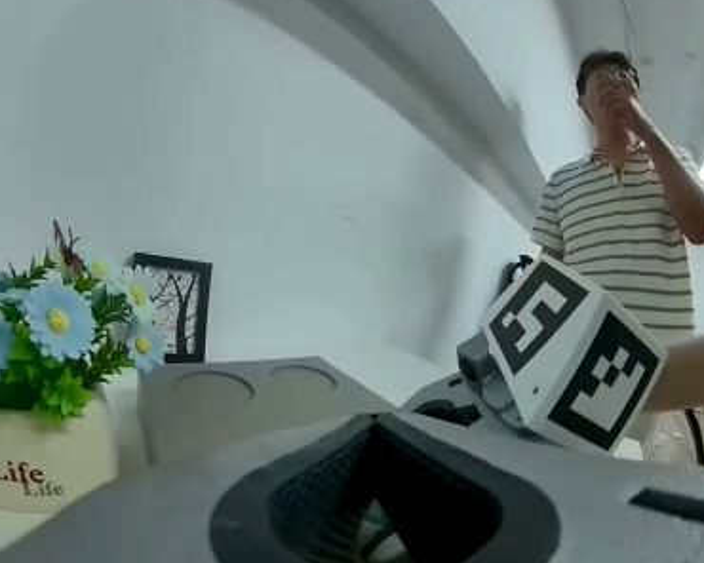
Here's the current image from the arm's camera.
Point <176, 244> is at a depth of 15.1 inches.
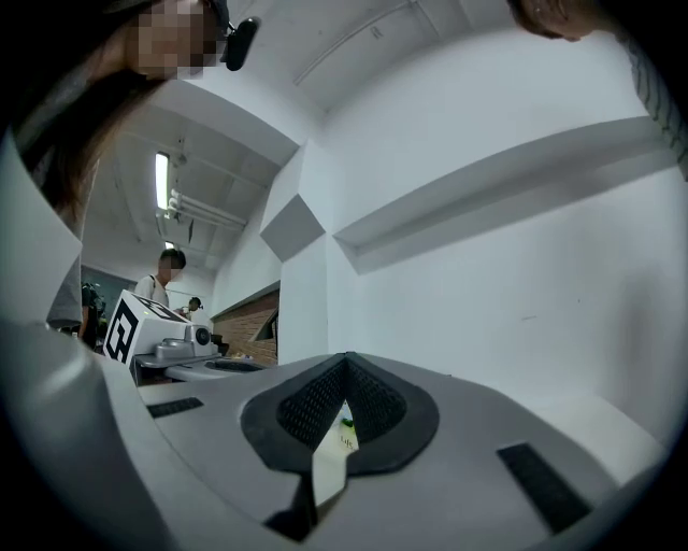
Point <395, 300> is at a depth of 23.8 inches.
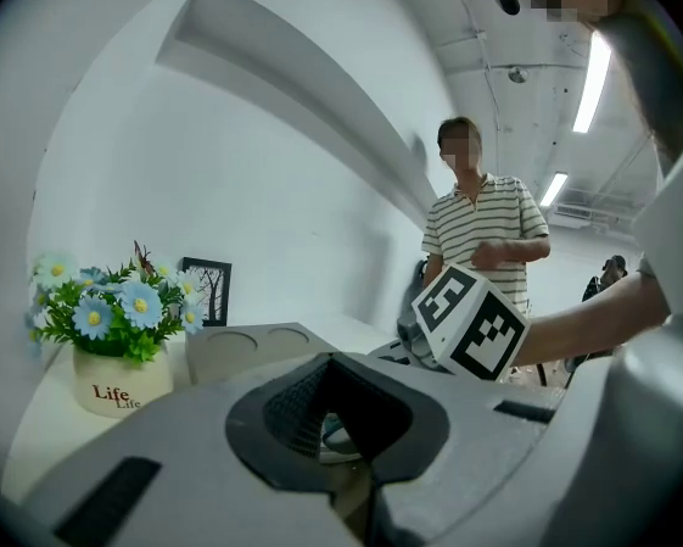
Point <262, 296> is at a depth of 19.3 inches.
